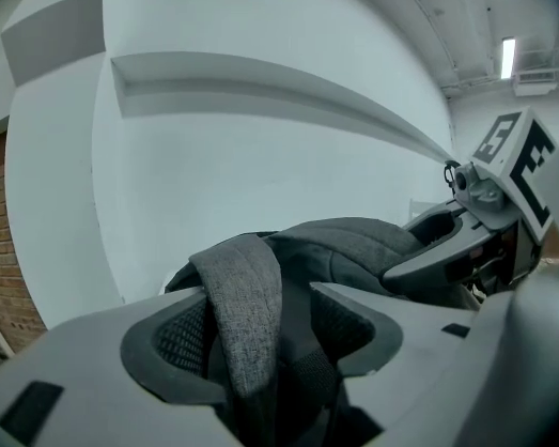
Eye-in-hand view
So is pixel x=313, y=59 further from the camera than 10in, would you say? yes
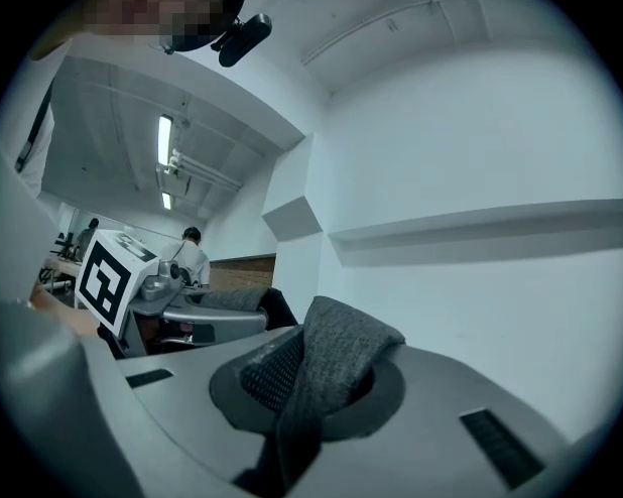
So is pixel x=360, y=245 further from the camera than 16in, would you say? yes
